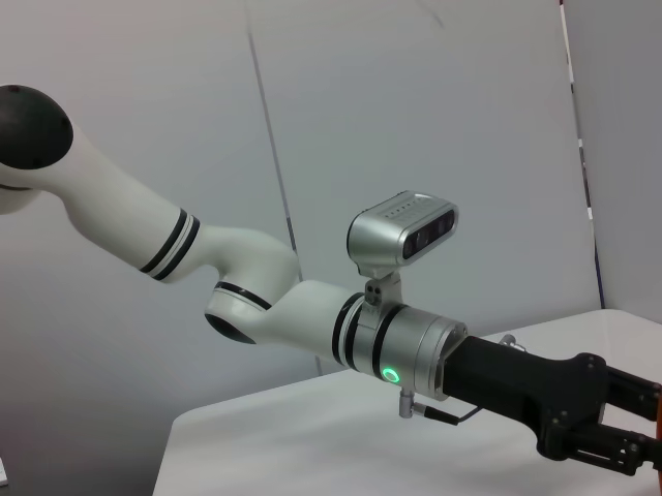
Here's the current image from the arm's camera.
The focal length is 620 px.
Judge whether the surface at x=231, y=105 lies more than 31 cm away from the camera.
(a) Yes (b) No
a
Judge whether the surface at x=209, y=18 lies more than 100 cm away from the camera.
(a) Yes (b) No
b
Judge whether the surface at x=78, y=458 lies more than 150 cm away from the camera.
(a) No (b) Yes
a
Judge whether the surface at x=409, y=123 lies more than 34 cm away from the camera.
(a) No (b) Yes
b
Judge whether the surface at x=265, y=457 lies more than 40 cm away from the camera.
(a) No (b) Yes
b
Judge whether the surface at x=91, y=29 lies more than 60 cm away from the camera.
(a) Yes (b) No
a
